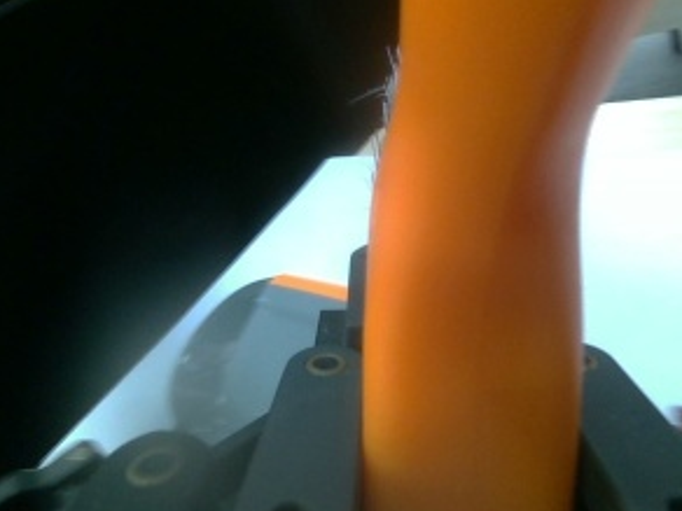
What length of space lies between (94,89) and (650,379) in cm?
68.9

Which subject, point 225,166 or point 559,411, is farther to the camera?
point 225,166

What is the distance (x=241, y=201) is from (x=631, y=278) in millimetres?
651

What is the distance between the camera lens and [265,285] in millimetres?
447

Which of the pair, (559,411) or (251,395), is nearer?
(559,411)

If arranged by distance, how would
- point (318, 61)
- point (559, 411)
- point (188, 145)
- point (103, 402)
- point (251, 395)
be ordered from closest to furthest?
point (559, 411)
point (251, 395)
point (103, 402)
point (188, 145)
point (318, 61)

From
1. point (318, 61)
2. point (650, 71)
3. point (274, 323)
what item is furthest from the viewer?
point (650, 71)

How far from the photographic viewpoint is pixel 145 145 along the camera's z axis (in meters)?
0.72

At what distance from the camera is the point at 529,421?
0.06m

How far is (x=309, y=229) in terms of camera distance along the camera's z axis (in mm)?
496

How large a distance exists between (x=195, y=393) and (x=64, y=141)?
44.2 cm

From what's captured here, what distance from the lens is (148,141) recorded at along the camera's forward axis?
28.40 inches

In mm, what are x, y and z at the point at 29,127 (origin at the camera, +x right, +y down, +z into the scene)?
(-368, -152, 620)

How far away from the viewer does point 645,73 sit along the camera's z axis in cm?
154.4

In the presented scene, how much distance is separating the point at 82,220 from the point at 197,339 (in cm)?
36.0

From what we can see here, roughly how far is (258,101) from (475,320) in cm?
83.9

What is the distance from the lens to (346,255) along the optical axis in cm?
43.4

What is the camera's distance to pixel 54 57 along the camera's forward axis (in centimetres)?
63.0

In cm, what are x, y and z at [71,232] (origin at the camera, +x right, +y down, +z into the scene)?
(-34.0, -3.0, 66.2)

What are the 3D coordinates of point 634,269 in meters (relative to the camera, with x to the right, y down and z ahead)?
(0.168, 0.008, 0.280)

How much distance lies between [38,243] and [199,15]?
0.39 meters

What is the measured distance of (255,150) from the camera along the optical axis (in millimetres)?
846

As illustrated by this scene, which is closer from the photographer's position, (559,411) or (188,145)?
(559,411)
